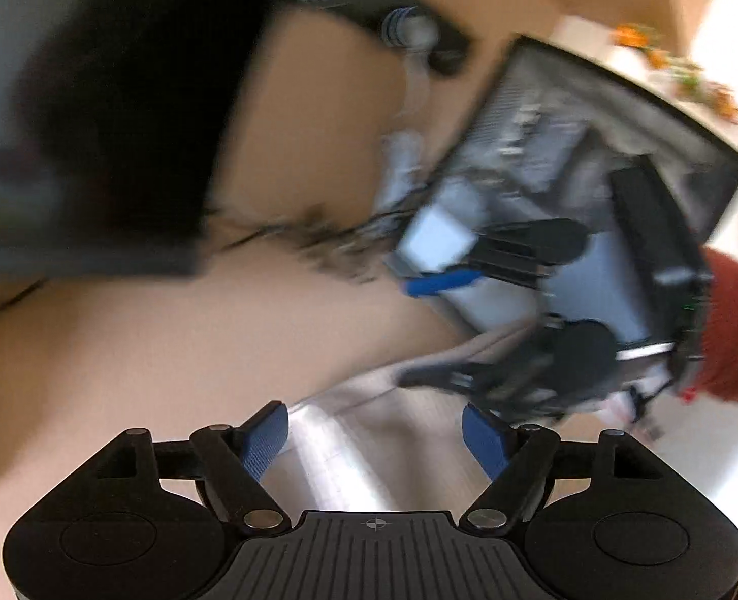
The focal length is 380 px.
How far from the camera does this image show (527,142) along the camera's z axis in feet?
1.40

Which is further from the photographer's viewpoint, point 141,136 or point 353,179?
point 353,179

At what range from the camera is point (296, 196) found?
0.49 metres

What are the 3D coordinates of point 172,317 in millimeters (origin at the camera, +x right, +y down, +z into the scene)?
(-169, 14, 299)

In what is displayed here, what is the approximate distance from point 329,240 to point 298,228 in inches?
1.93

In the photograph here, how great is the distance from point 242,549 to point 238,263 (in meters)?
0.38

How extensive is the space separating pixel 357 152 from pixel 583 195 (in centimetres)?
29.9

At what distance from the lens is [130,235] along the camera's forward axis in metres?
0.18

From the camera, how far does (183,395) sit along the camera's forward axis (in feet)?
0.81

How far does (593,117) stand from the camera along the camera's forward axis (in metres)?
0.36

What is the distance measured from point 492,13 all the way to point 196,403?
2.001 feet

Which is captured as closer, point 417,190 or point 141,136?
point 141,136

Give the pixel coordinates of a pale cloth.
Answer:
[343,454]

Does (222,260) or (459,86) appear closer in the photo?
(222,260)

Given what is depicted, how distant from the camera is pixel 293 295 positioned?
41.0cm

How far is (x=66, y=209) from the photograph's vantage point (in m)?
0.15

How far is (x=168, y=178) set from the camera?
0.18 meters

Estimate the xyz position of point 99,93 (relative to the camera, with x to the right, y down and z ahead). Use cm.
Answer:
(-12.6, -9.8, 12.6)
